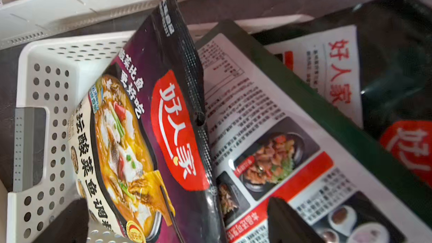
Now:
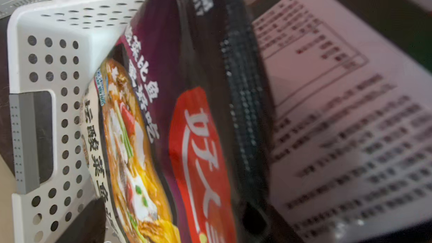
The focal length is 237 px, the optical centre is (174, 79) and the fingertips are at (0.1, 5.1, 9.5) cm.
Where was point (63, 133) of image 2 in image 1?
[53, 145]
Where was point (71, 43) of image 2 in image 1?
[64, 71]
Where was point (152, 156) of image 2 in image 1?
[139, 127]
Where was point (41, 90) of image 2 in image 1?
[39, 107]
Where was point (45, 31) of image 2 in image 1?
[47, 61]
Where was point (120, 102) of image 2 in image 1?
[114, 102]
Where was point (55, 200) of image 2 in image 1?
[42, 202]
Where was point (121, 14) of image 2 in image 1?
[109, 50]
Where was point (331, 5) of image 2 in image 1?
[231, 46]
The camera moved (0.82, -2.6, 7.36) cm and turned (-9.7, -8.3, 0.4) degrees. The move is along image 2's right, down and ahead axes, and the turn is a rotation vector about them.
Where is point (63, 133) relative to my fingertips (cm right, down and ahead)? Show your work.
Same point in image 1: (53, 145)
Lens distortion: small
Without the rotation = (53, 145) rotated by (9.7, 8.3, -0.4) degrees = (97, 101)
Disparity in x = 97 - 63 = 34 px
Pixels from centre = 97 - 174 = -77 px
Depth = (focal length * move right - pixels from centre * move ahead) / disparity = (237 * 0.82 - (-77) * 7.36) / 34 = (194.34 - (-566.72)) / 34 = 761.06 / 34 = 22.4 cm
Right of the camera ≈ -10.5 cm
Down from the camera ≈ 4.8 cm
Offset = (right, down, depth) - fingertips = (-10.5, 4.8, 22.4) - (0.1, 5.1, 9.5) = (-10.6, -0.3, 12.9) cm
Between the fingers? no
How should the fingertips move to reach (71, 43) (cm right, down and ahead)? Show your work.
Same point in image 1: (64, 71)
Lens distortion: small
Without the rotation = (64, 71) rotated by (9.7, 8.3, -0.4) degrees = (102, 32)
Disparity in x = 102 - 71 = 31 px
Pixels from centre = 102 - 174 = -72 px
Depth = (focal length * move right - pixels from centre * move ahead) / disparity = (237 * 0.82 - (-72) * 7.36) / 31 = (194.34 - (-529.92)) / 31 = 724.26 / 31 = 23.4 cm
Right of the camera ≈ -10.1 cm
Down from the camera ≈ -3.3 cm
Offset = (right, down, depth) - fingertips = (-10.1, -3.3, 23.4) - (0.1, 5.1, 9.5) = (-10.2, -8.4, 13.9) cm
Between the fingers? no
